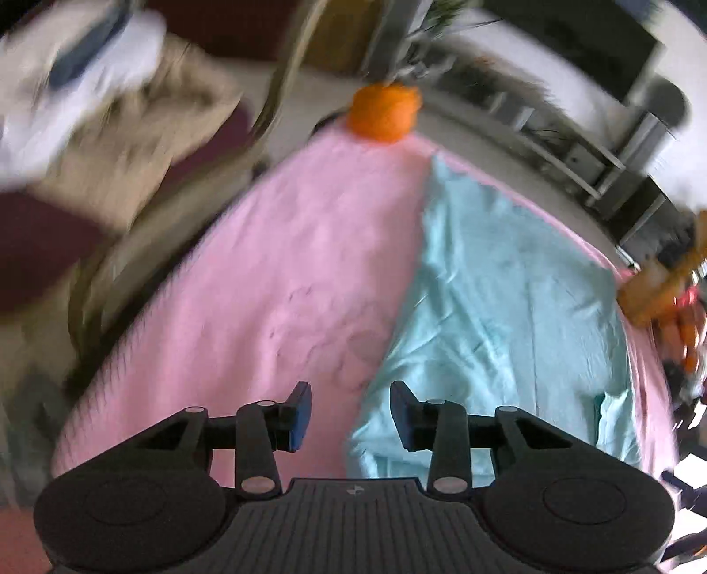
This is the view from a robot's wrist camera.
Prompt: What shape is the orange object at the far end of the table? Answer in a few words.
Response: Rounded, like a ball

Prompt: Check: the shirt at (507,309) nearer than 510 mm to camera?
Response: Yes

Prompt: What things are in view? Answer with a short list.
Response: Table, cloth, chair, orange object, black gripper

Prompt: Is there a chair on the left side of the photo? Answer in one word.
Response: Yes

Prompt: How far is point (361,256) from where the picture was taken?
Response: ~286 mm

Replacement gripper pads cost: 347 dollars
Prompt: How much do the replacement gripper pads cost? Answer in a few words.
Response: 347 dollars

